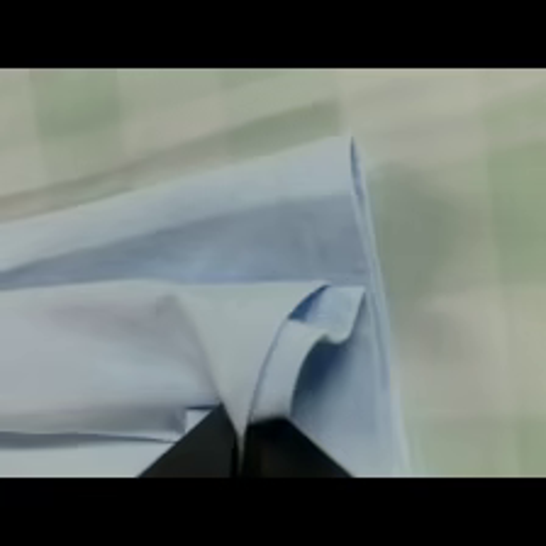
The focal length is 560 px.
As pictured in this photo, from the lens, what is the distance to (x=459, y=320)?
0.571 ft

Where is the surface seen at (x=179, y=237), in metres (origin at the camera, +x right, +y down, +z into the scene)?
(-0.020, -0.024, 0.197)

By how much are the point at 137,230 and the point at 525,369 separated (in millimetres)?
135

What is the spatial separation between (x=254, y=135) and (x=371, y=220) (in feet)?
0.16

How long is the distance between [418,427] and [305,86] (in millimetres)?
117

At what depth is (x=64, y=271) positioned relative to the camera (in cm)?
21.6

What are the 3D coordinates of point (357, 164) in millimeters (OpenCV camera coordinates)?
(39, -45, 179)

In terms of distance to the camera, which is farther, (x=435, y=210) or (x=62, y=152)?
(x=62, y=152)

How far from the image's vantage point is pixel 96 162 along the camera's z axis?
217 millimetres

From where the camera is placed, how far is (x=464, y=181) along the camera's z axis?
0.17 metres

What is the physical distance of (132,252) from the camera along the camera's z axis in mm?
204

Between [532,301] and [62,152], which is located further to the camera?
[62,152]

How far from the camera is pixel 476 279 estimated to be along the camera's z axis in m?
0.17

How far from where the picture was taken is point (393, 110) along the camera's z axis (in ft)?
0.57

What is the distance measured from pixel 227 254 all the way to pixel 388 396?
7.2 cm

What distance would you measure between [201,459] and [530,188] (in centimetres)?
12.1

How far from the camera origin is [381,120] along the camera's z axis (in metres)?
0.18

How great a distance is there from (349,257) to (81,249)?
100 mm

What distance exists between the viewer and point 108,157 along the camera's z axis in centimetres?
21.5

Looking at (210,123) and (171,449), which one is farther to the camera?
(210,123)

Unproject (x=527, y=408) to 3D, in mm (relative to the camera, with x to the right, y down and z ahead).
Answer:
(88, 32, 170)
